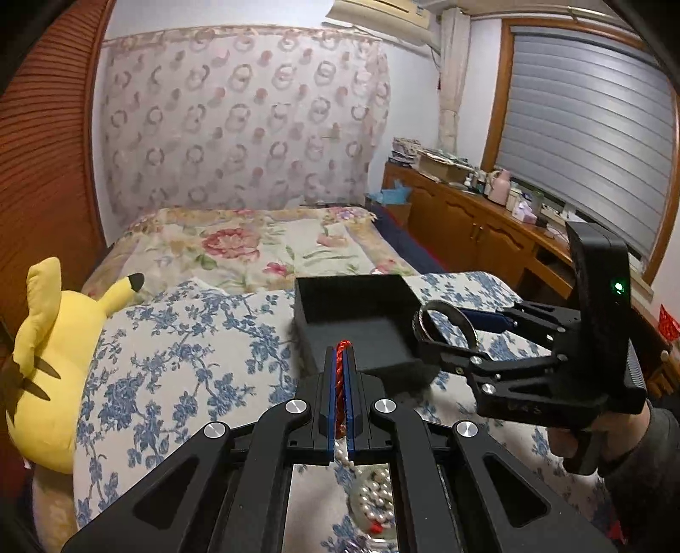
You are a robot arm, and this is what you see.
**In the actual world, the point at column 364, row 341 is how far from the point at column 244, row 103?**
around 195.4 cm

**In the actual world, the point at column 307, row 488 is how far from the point at column 449, row 179?**
around 189.4 cm

**In the actual world, the point at column 383, row 324 is how far from the point at column 179, row 396?**
around 24.5 cm

**camera to the point at column 179, row 396 distance pls**
around 19.9 cm

**How far back from the lens is the point at column 364, row 341?**
around 29.4 cm

**depth check: the point at column 307, row 488 vs the point at column 383, row 324, which is farther**
the point at column 383, row 324

